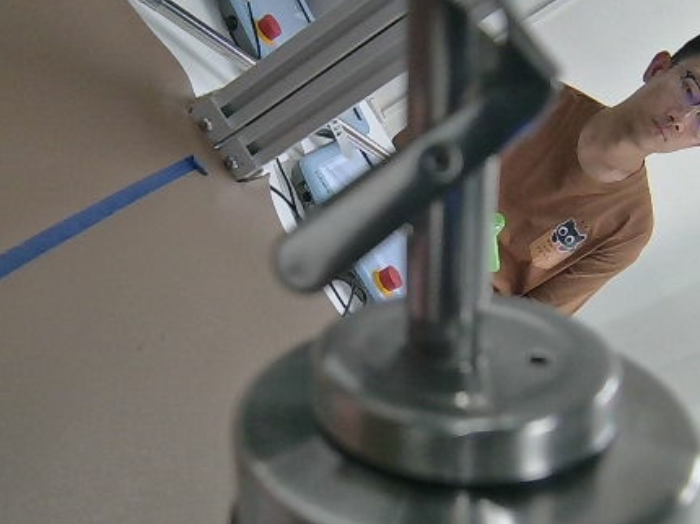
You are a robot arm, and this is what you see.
Prompt: I need to know: is the point at (518, 52) nearer the camera than the point at (10, 469) is? Yes or no?
Response: Yes.

Prompt: How far is the point at (344, 70) away from the point at (173, 98)?
Response: About 130 mm.

Prompt: How far apart, point to point, are the point at (518, 52) and the point at (215, 163)?
Response: About 455 mm.

Prompt: Q: distance between the point at (651, 440) and the point at (10, 469)?
Response: About 273 mm.

Prompt: How far does the camera sit from the point at (215, 163)?
Response: About 557 mm.

Prompt: please estimate depth for the point at (344, 70)
Response: About 514 mm.

Prompt: Find the distance between the point at (83, 519) and the camera.
Response: About 331 mm.

